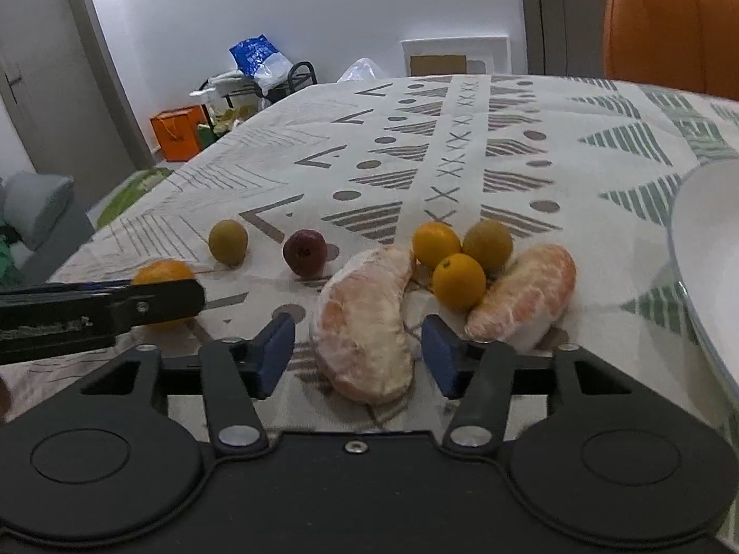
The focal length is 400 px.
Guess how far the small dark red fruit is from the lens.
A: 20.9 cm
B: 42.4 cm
A: 20.9 cm
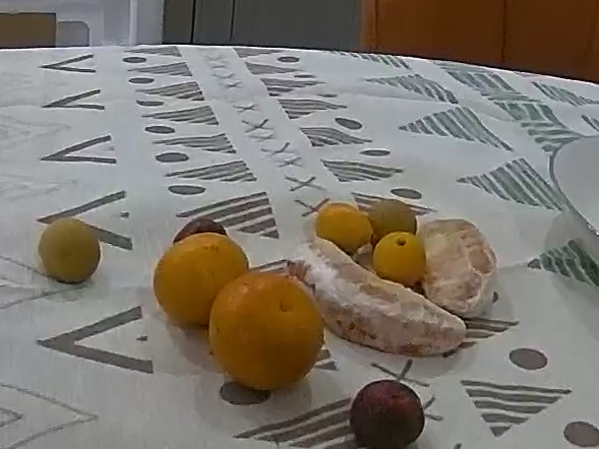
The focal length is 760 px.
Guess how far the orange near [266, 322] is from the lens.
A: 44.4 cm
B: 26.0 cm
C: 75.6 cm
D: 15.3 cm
B: 26.0 cm
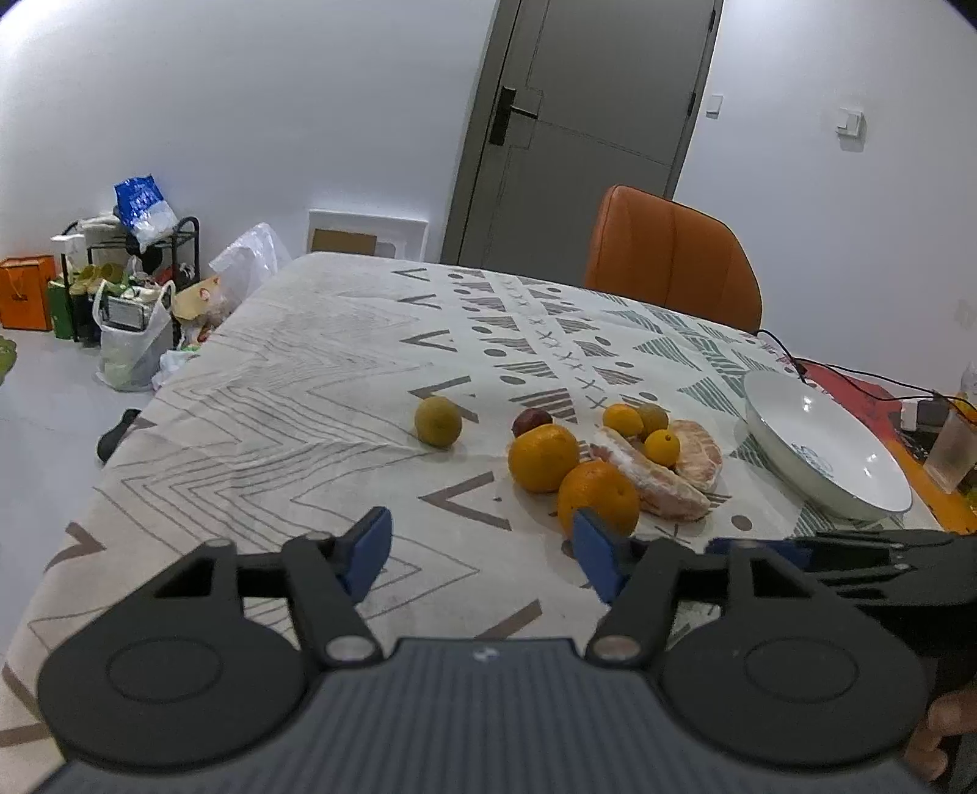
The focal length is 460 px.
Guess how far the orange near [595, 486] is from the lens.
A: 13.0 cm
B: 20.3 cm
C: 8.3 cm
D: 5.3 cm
B: 20.3 cm
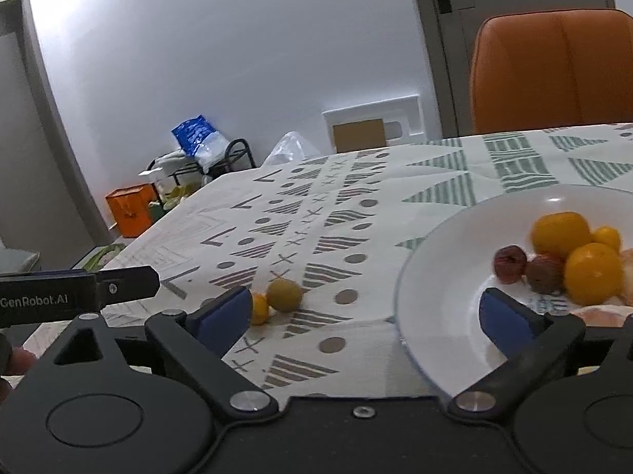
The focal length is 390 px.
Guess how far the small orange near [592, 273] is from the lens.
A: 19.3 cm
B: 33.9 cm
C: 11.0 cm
A: 19.3 cm
